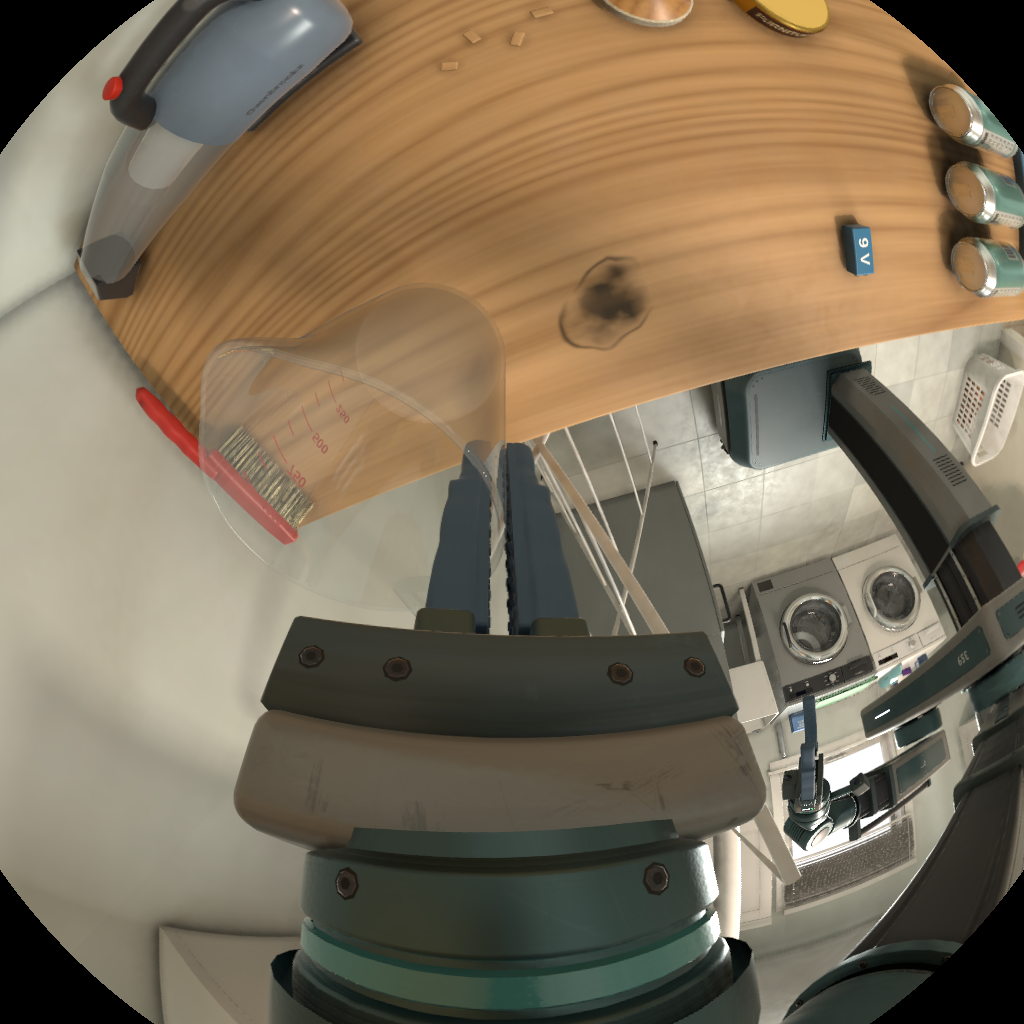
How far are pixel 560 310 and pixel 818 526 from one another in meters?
2.21

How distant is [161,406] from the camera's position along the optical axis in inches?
10.78

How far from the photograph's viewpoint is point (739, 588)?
2.09m

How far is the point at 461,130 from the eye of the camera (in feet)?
0.56

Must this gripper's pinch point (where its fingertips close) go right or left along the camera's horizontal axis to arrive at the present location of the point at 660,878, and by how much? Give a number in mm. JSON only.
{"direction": "right", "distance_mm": 22}

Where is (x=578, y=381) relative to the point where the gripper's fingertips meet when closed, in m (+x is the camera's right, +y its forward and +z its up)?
(0.066, 0.156, 0.094)

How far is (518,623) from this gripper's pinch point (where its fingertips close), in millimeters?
99

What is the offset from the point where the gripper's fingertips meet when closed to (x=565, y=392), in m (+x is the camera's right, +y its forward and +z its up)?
(0.056, 0.165, 0.086)

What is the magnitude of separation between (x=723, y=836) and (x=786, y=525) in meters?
1.59

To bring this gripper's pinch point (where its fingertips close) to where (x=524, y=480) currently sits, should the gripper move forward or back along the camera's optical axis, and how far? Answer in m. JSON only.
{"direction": "back", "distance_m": 0.034}

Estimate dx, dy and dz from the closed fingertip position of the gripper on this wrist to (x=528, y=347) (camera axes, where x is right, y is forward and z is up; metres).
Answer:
(0.021, 0.136, 0.117)

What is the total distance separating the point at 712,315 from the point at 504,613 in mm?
1084

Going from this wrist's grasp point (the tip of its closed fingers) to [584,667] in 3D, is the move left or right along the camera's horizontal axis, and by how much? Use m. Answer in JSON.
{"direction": "right", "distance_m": 0.019}

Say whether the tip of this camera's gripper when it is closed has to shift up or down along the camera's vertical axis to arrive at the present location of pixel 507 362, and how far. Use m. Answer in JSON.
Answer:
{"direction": "up", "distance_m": 0.108}

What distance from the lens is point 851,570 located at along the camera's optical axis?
1.69 m

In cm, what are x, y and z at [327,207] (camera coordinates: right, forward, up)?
(-14.9, 20.8, 24.6)

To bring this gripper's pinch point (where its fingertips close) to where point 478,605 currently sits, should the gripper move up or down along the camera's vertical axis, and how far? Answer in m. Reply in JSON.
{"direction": "down", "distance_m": 0.045}

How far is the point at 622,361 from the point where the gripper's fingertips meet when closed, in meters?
0.20

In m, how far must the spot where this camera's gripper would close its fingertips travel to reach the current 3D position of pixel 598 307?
0.19

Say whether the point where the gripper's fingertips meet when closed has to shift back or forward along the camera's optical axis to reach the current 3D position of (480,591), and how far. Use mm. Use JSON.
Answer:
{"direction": "back", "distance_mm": 80}
